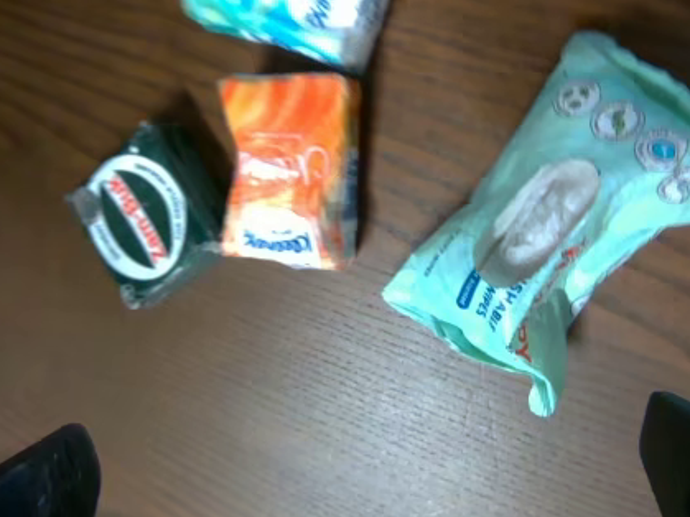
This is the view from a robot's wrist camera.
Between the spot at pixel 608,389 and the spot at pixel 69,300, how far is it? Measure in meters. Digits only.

0.266

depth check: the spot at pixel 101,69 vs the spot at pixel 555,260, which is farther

spot at pixel 101,69

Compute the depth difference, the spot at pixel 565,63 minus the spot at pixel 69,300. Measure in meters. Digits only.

-0.132

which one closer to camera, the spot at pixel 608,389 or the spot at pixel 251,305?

spot at pixel 608,389

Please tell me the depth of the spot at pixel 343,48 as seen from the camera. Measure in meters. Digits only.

0.188

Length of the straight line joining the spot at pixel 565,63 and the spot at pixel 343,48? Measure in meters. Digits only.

0.075

